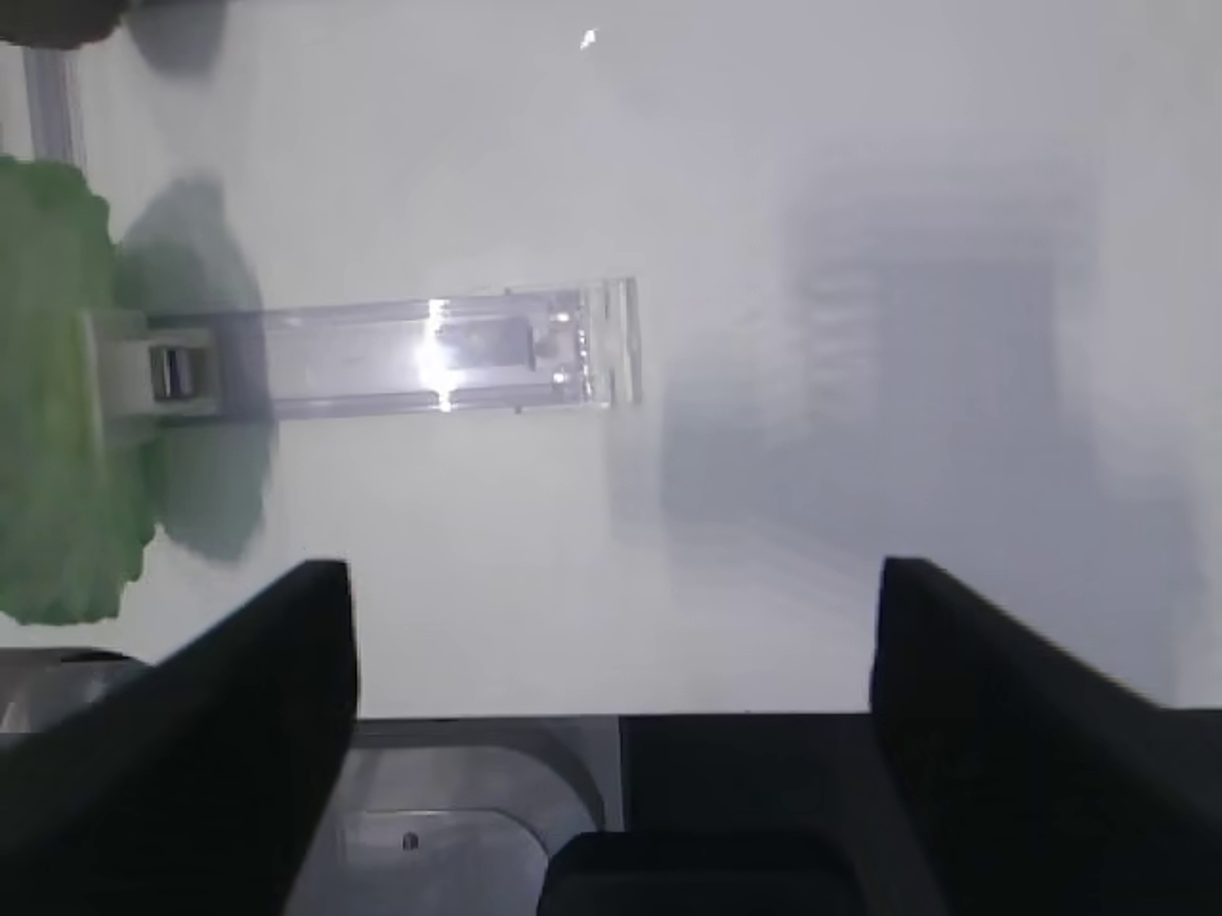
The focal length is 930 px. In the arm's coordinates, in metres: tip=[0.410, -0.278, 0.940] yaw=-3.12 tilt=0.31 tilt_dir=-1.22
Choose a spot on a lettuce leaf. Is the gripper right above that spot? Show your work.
Lettuce leaf: at (60, 382)
Where the gripper would land: (663, 466)
Error right in the image ≈ -0.146 m
Error up in the image ≈ 0.026 m
Image right, in the arm's axes = (cos(yaw), sin(yaw)) = (cos(-3.12), sin(-3.12)) = (-1.000, -0.022)
Image up, in the arm's axes = (-sin(yaw), cos(yaw)) = (0.022, -1.000)
Move = error right × image right + error up × image up = -0.146 × (-1.000, -0.022) + 0.026 × (0.022, -1.000) = (0.147, -0.023) m
New position = tip + move = (0.410, -0.278) + (0.147, -0.023) = (0.557, -0.301) m
Distance to move = √(0.147² + (-0.023)²) = 0.149 m
Lined up (within 0.02 m)? 0.149 ≥ 0.02, so no
